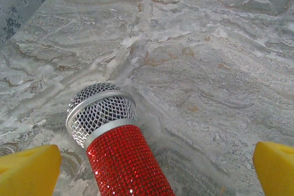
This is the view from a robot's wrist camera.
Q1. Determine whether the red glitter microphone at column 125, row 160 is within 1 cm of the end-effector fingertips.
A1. no

